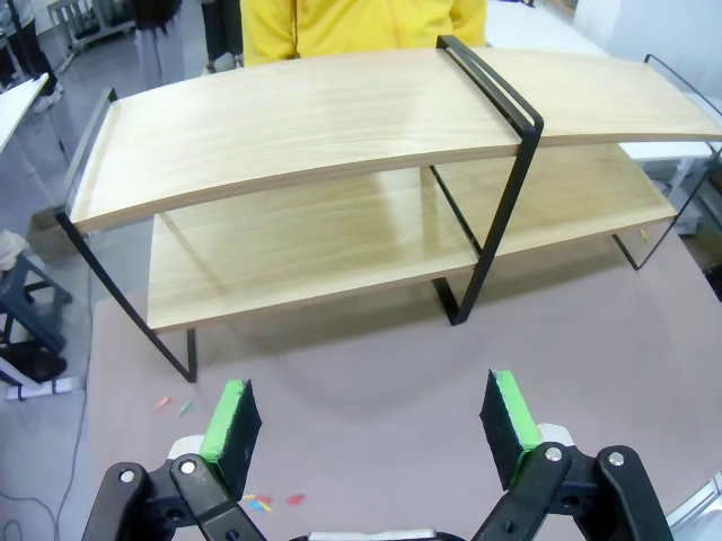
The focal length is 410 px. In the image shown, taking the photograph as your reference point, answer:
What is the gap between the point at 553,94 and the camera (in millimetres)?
388

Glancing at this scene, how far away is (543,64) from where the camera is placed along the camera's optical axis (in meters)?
0.434

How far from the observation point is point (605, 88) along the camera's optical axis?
41.3 cm

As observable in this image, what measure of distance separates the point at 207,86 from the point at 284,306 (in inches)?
10.17

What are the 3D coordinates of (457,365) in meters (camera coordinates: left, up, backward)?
(-0.141, -0.130, -0.576)

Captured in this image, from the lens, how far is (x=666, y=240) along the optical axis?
2.359 feet

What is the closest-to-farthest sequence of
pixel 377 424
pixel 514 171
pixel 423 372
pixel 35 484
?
pixel 514 171 < pixel 377 424 < pixel 423 372 < pixel 35 484

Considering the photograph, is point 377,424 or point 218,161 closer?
point 218,161

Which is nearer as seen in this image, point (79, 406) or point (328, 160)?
point (328, 160)

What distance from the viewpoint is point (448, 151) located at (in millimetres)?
322

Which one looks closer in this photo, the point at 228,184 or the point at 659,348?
the point at 228,184

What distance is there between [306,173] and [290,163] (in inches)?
0.59

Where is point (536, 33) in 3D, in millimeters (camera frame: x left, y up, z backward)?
(-707, 981, -1339)

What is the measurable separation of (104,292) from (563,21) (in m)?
2.484

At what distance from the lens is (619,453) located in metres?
0.083

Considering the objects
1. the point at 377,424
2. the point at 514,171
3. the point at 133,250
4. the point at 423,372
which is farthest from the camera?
the point at 133,250

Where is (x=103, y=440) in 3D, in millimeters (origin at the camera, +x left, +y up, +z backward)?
(384, -244, -492)

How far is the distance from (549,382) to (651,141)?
1.214 ft

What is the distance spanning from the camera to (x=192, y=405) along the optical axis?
0.533 meters

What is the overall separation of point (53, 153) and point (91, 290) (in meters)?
1.500

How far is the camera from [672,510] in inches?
16.59

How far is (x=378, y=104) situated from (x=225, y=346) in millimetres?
414

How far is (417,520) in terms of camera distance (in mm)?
454
